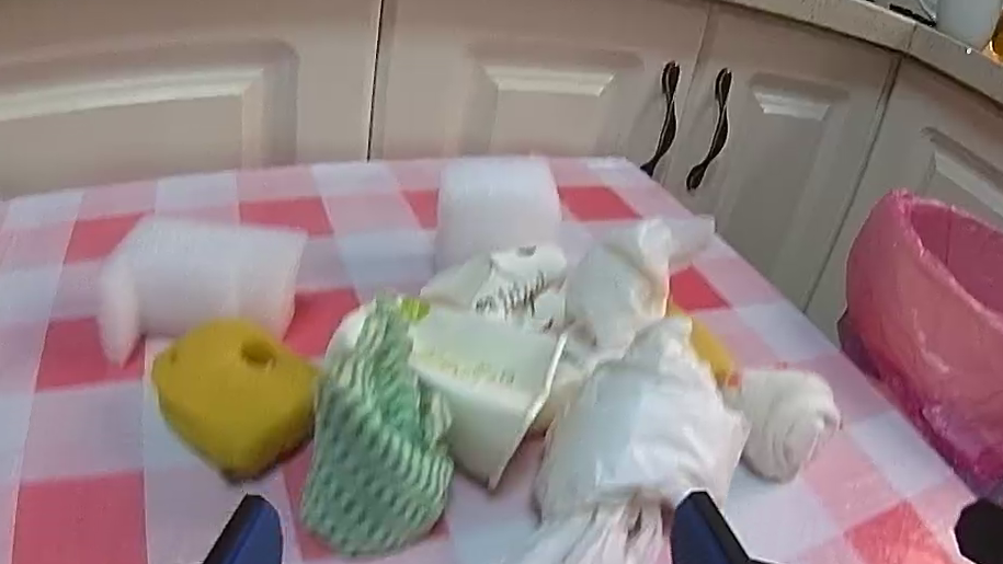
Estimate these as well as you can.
width of the green-patterned cloth at pixel (379, 468)?
1) 1.7 inches
2) 3.5 inches
-> 1
What's the camera depth reading for the yellow sponge at pixel (234, 393)?
1) 18.4 inches
2) 9.8 inches
3) 34.3 inches
4) 64.1 inches
-> 2
Hey, which is nearer the camera, the green-patterned cloth at pixel (379, 468) or the pink bag at pixel (994, 349)?
1) the pink bag
2) the green-patterned cloth
-> 2
Before I go further, how long is the green-patterned cloth at pixel (379, 468)?
1) 1.2 inches
2) 3.5 inches
3) 2.1 inches
-> 2
